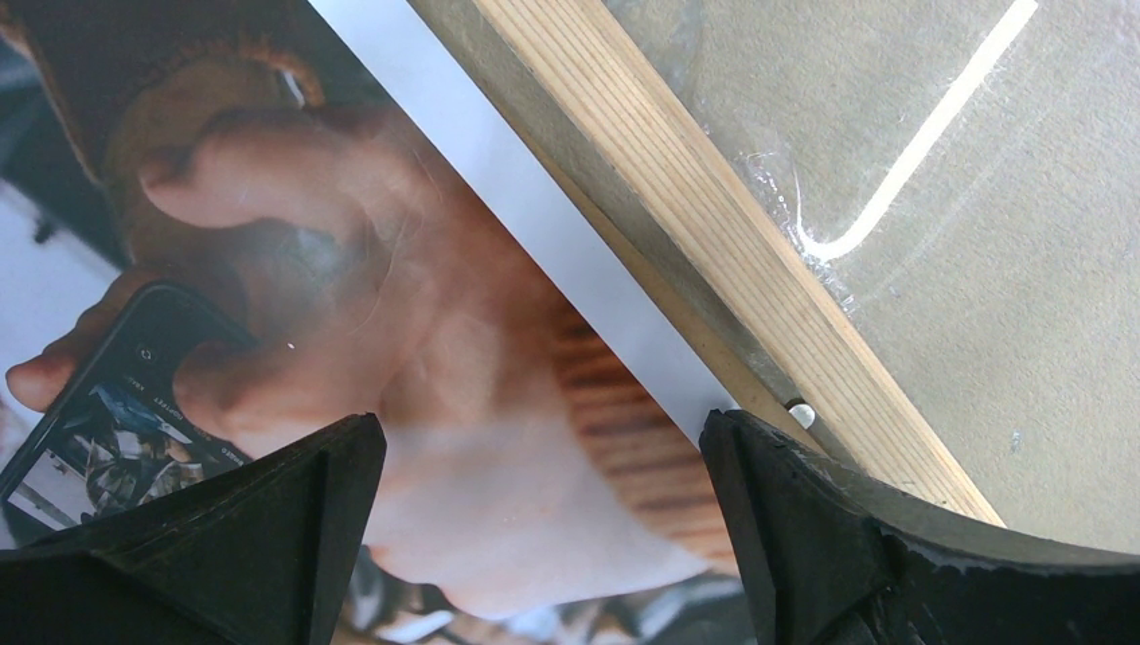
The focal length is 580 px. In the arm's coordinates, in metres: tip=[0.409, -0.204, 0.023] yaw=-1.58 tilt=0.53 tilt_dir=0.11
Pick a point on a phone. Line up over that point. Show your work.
Phone: pixel (112, 450)
Spot straight below the gripper: (552, 410)
Offset right in the picture ≈ -0.128 m
Offset up in the picture ≈ -0.016 m
Picture right, in the arm's axes = (cos(yaw), sin(yaw)) = (cos(-1.58), sin(-1.58)) = (-0.009, -1.000)
Picture up, in the arm's axes = (-sin(yaw), cos(yaw)) = (1.000, -0.009)
Move = offset right × picture right + offset up × picture up = -0.128 × (-0.009, -1.000) + (-0.016) × (1.000, -0.009) = (-0.015, 0.128) m
Goal = tip + move = (0.409, -0.204) + (-0.015, 0.128) = (0.394, -0.076) m
Distance to move = √((-0.015)² + 0.128²) = 0.129 m
Lined up before moving (within 0.02 m)? 0.129 ≥ 0.02, so no
